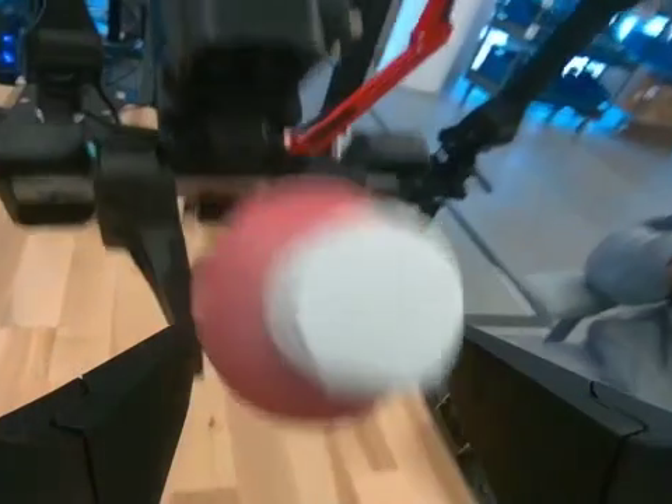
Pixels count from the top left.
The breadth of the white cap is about 0.03 meters.
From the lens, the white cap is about 0.07 meters away.
